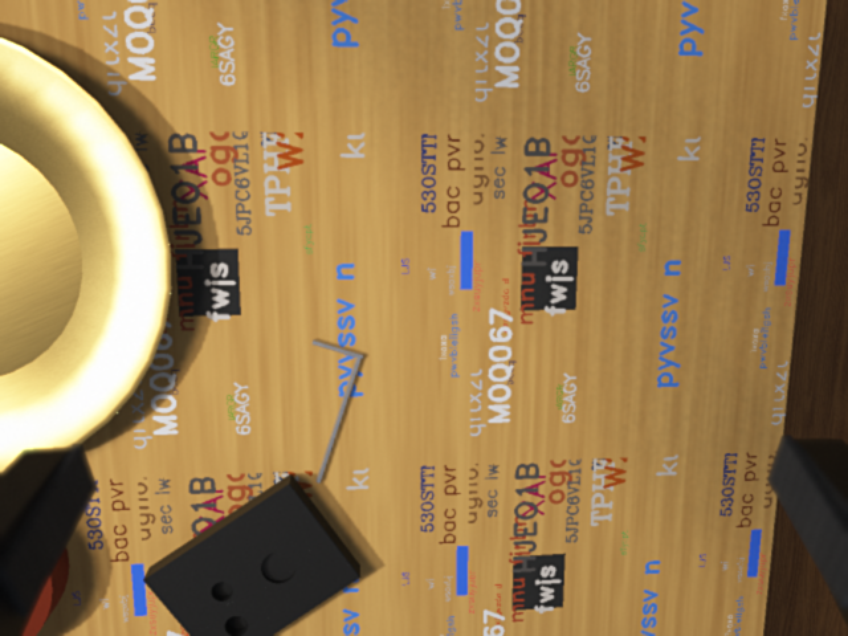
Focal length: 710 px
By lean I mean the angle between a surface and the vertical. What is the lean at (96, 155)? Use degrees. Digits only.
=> 70
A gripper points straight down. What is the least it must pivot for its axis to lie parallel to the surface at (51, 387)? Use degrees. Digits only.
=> 70
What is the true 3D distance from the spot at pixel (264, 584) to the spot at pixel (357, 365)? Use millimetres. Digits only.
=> 132
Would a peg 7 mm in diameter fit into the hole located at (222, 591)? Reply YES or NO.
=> YES
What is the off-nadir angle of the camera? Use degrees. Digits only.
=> 12
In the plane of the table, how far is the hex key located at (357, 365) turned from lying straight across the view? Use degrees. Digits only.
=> 71
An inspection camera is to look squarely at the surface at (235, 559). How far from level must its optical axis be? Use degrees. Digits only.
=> 90
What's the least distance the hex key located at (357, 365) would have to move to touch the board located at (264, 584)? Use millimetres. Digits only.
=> 9
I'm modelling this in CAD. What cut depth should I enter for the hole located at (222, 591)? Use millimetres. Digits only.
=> 6
